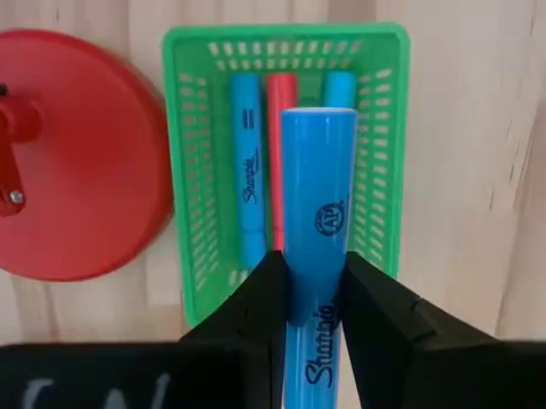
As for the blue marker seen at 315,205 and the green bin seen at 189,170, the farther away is the green bin.
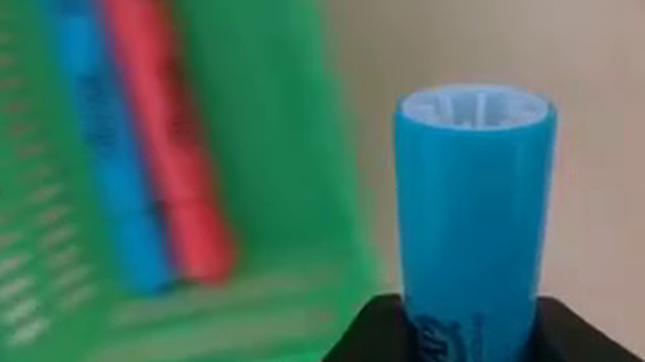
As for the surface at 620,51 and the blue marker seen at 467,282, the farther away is the surface at 620,51.
